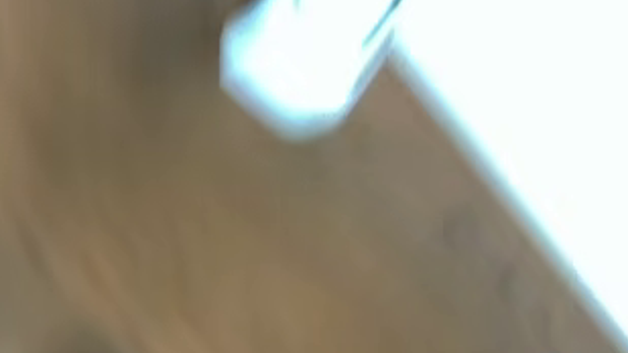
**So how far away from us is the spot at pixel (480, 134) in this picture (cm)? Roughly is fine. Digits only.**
63

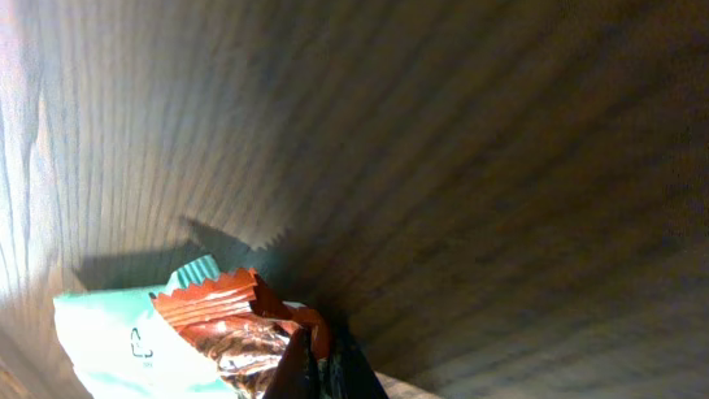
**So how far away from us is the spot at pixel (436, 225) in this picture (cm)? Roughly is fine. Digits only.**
6

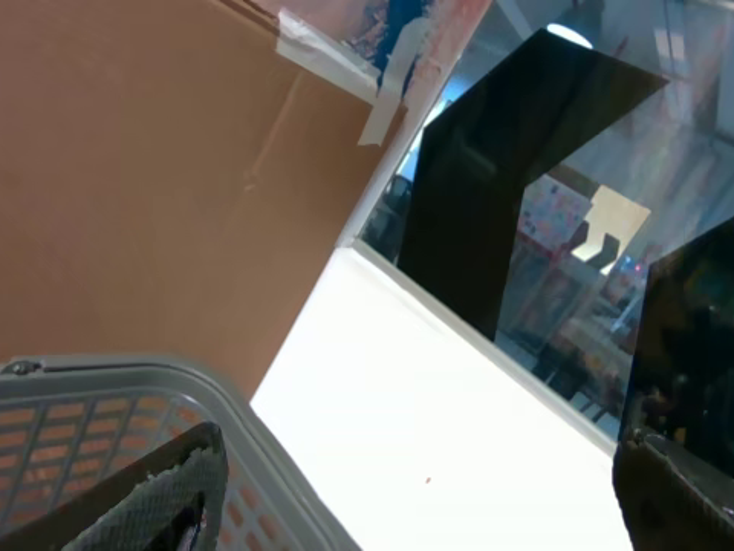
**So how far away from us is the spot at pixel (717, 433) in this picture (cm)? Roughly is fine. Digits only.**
54

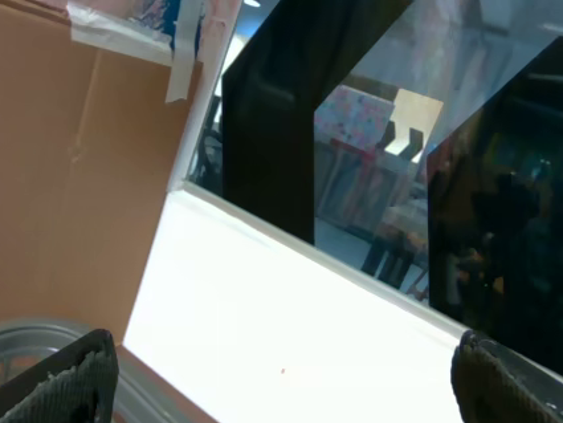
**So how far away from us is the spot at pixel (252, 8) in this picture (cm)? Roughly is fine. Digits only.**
75

